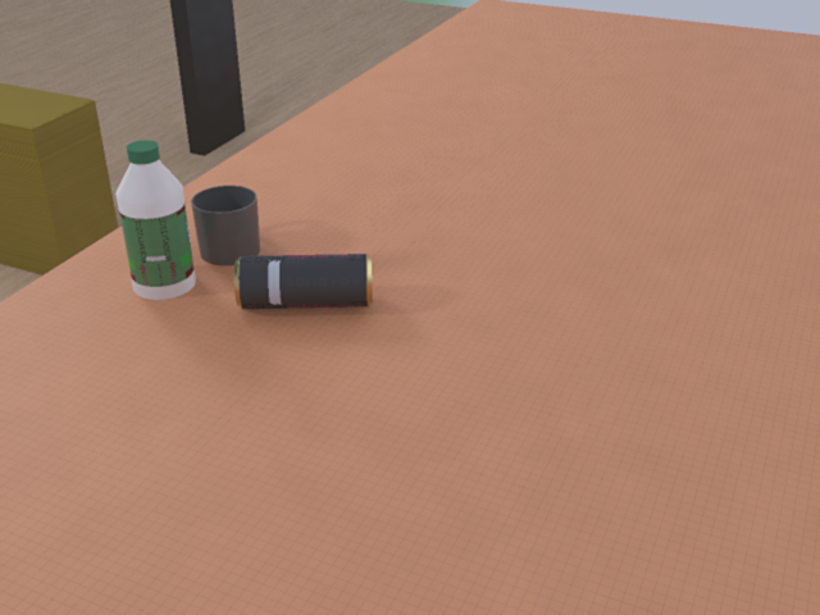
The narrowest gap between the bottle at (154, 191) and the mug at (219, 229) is 0.024 meters.
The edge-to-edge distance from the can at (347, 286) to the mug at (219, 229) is 0.060 meters.
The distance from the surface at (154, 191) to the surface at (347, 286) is 0.207 meters.
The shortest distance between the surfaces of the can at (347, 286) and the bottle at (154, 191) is 0.056 meters.
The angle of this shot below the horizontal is 32 deg.
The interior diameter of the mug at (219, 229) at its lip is 0.067 meters.
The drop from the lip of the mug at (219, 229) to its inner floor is 0.057 meters.
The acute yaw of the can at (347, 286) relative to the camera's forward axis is 88 deg.
